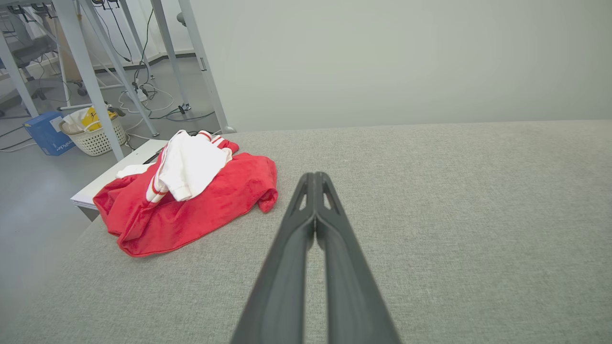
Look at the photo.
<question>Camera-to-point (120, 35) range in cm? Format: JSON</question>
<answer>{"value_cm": 206.7}</answer>
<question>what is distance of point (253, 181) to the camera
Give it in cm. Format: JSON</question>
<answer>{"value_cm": 28.2}</answer>
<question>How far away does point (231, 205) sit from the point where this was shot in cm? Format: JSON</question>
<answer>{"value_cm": 28.2}</answer>
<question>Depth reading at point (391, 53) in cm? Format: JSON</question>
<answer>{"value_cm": 56.6}</answer>
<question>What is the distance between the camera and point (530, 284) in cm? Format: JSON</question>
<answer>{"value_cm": 19.6}</answer>
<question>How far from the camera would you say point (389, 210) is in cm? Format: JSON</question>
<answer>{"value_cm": 27.1}</answer>
